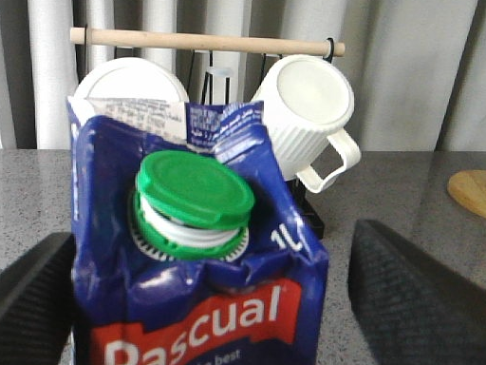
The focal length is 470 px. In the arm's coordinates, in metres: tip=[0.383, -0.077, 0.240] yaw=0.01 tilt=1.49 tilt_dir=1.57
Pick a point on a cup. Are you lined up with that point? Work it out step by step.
Cup: at (304, 91)
Going straight down, the gripper lands at: (221, 274)
Error right in the picture ≈ 0.074 m
Error up in the picture ≈ 0.267 m
Picture right, in the arm's axes = (cos(yaw), sin(yaw)) = (cos(0.01), sin(0.01)) = (1.000, 0.010)
Picture up, in the arm's axes = (-sin(yaw), cos(yaw)) = (-0.010, 1.000)
Move = error right * picture right + error up * picture up = 0.074 * (1.000, 0.010) + 0.267 * (-0.010, 1.000) = (0.071, 0.268) m
Target = tip + move = (0.383, -0.077) + (0.071, 0.268) = (0.454, 0.191) m
Length of the move = sqrt(0.071^2 + 0.268^2) = 0.277 m
Lined up (within 0.02 m)? 0.277 >= 0.02, so no
